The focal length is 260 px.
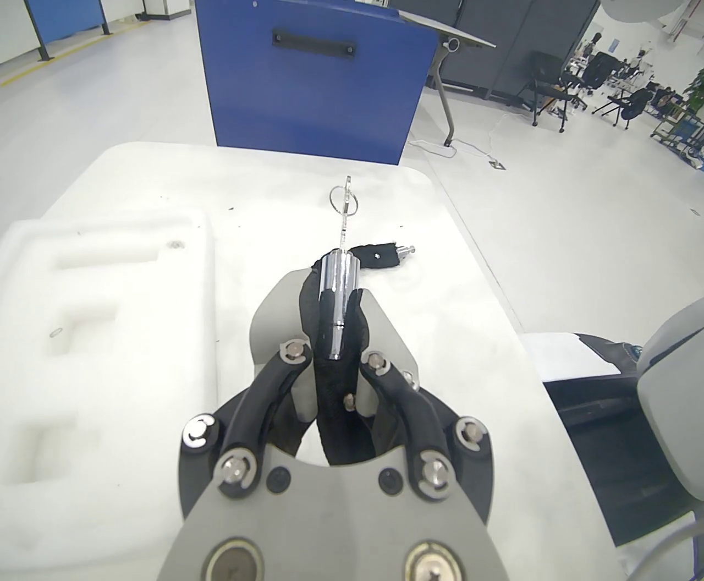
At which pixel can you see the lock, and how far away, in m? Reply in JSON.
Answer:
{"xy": [339, 275], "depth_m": 0.124}

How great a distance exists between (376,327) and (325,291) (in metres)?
0.031

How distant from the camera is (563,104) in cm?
360.6

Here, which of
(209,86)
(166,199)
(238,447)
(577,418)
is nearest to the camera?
(238,447)

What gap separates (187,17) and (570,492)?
7.066 m

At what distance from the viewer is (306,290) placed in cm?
11.7

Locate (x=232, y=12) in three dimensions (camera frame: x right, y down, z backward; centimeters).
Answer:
(-17.1, -46.2, -39.3)

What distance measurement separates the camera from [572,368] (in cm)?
59.0

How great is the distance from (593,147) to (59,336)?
492.6 cm

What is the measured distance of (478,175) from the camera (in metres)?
2.003

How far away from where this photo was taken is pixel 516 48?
9.815 feet

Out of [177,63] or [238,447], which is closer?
[238,447]

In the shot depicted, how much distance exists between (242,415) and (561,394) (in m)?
0.754

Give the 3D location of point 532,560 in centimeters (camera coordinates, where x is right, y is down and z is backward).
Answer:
(14.3, 19.4, -17.1)

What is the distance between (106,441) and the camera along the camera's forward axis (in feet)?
0.525

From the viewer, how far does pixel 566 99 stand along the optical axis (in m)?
3.253

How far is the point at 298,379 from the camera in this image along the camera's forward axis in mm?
87

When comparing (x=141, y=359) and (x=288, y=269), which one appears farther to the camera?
(x=288, y=269)

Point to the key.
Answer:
[346,203]
